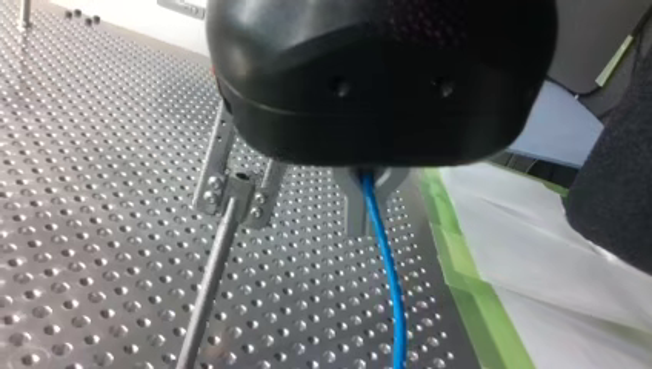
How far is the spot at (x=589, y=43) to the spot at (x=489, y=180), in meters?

Estimated: 0.723 meters.

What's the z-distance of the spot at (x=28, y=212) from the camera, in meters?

Its depth is about 0.309 meters.

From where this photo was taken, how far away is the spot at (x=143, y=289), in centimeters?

About 28.6 centimeters from the camera.

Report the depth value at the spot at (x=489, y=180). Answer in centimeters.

Looks like 75.9 centimeters.

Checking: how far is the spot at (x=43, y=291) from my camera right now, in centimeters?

The camera is 25.9 centimeters from the spot at (x=43, y=291).

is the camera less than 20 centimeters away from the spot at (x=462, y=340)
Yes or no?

No.

